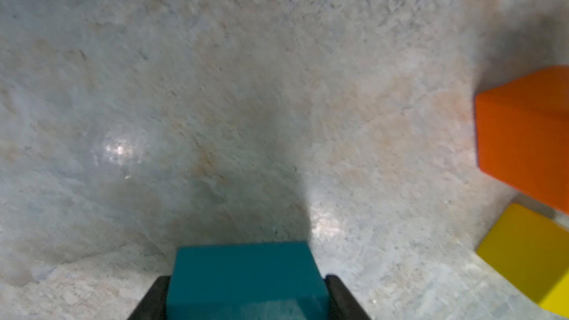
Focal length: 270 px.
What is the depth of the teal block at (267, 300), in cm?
7.8
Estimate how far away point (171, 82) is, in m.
0.083
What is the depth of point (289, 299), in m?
0.077
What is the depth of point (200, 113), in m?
0.086
